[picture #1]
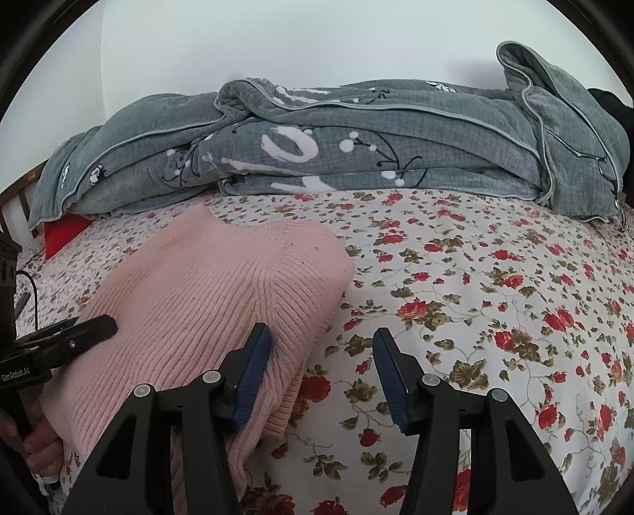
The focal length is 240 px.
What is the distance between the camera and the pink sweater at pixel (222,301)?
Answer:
Approximately 135 mm.
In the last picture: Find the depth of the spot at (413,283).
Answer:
Approximately 189 mm.
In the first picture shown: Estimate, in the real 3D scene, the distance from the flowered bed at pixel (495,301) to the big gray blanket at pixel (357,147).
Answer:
Approximately 296 mm.
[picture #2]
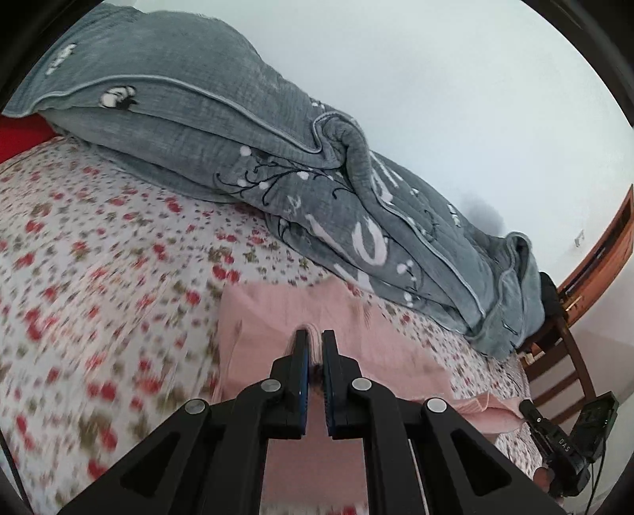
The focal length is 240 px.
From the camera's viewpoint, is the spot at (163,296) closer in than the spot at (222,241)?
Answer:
Yes.
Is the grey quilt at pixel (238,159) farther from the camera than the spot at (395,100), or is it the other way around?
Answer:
The spot at (395,100).
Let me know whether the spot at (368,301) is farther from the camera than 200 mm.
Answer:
Yes.
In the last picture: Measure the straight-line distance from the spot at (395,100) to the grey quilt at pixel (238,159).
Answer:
Approximately 509 mm.
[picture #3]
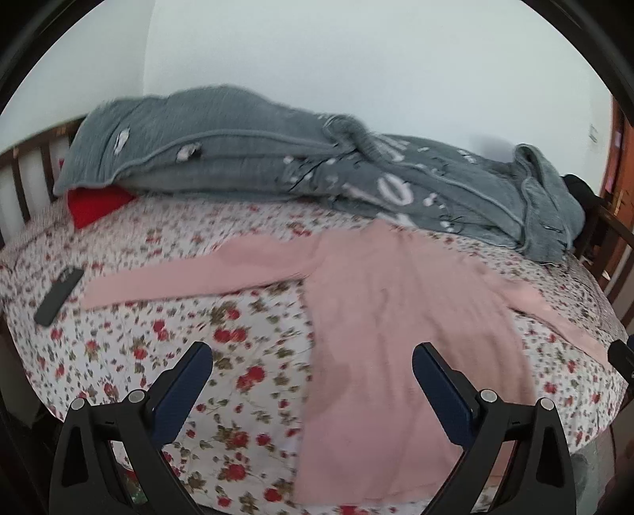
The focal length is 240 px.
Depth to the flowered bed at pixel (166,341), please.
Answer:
Approximately 249 mm.
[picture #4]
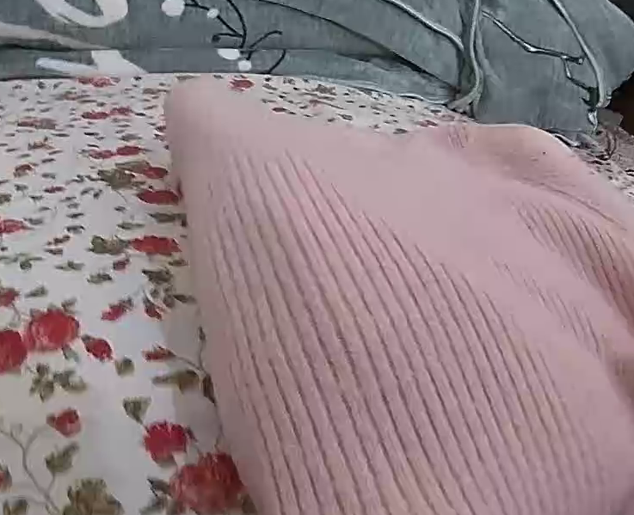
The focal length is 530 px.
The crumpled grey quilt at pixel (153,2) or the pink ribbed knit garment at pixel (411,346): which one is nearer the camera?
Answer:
The pink ribbed knit garment.
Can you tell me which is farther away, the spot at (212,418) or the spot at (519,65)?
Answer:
The spot at (519,65).
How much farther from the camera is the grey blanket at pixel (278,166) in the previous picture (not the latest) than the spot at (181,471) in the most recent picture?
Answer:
394 mm.
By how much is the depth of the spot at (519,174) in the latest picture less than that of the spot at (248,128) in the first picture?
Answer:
131 mm.
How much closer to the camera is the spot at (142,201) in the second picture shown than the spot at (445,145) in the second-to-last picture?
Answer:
393 mm.
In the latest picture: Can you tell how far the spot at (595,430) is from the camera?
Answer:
Approximately 117 mm.
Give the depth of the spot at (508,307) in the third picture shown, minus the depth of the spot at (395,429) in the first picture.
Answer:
257 mm.
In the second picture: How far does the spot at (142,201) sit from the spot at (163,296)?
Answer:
Approximately 186 mm.
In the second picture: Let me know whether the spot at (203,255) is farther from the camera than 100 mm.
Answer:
Yes.
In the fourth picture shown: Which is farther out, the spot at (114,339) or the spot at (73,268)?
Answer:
The spot at (73,268).
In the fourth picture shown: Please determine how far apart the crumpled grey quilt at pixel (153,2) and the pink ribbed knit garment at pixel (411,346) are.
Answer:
Approximately 482 mm.
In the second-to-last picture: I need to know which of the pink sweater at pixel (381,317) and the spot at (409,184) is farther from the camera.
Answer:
The spot at (409,184).
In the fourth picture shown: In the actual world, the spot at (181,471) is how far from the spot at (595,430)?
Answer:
Approximately 111 mm.
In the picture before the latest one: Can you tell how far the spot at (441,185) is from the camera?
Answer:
Approximately 530 mm.
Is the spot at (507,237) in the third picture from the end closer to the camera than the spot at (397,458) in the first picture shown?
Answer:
No.
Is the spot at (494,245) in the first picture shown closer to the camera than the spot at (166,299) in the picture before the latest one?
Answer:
Yes.
